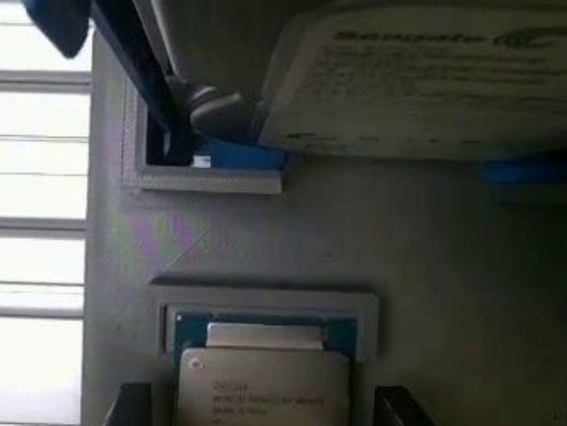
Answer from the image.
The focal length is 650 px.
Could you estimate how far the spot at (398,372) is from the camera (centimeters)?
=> ~17.3 centimeters.
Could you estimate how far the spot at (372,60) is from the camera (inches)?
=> ~2.6 inches.
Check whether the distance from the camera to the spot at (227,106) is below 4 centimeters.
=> Nope.
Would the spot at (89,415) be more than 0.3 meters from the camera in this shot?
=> Nope.
